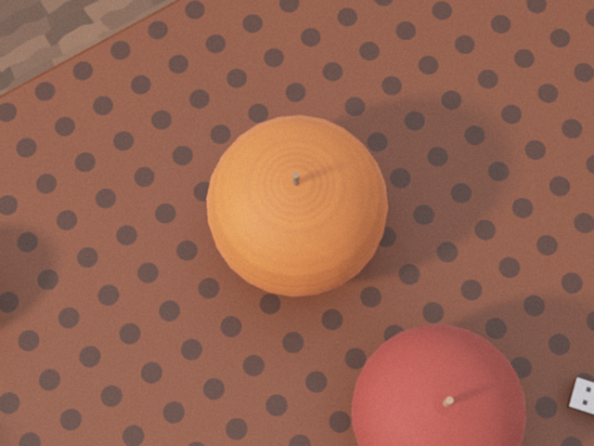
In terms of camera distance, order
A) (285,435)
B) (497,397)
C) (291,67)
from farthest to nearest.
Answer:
1. (291,67)
2. (285,435)
3. (497,397)

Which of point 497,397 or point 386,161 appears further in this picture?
point 386,161

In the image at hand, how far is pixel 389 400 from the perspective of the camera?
42.3 cm

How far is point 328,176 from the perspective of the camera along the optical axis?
435mm

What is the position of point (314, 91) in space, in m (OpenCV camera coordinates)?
(0.007, -0.056, 0.510)

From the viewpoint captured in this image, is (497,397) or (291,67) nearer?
(497,397)

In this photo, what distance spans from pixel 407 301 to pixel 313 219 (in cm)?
7.5

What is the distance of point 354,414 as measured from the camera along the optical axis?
0.441 meters

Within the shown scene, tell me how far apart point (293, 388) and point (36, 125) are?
156mm

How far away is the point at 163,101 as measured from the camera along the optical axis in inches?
20.06

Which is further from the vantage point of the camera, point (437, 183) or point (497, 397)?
point (437, 183)

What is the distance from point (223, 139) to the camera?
50.5 cm

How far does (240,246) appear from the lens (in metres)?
0.441

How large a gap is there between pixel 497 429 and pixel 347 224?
0.295 ft

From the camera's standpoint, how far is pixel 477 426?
0.417 meters

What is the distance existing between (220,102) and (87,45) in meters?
0.862

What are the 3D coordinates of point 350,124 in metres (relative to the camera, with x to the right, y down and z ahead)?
(0.023, -0.041, 0.506)

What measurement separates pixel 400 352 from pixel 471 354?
25 millimetres

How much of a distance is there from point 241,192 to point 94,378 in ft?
0.344

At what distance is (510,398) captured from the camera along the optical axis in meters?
0.426

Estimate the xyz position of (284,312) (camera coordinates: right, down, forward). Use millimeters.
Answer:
(-5, 36, 486)

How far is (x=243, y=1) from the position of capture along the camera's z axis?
20.49 inches

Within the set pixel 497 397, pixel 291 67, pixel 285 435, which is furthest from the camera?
pixel 291 67
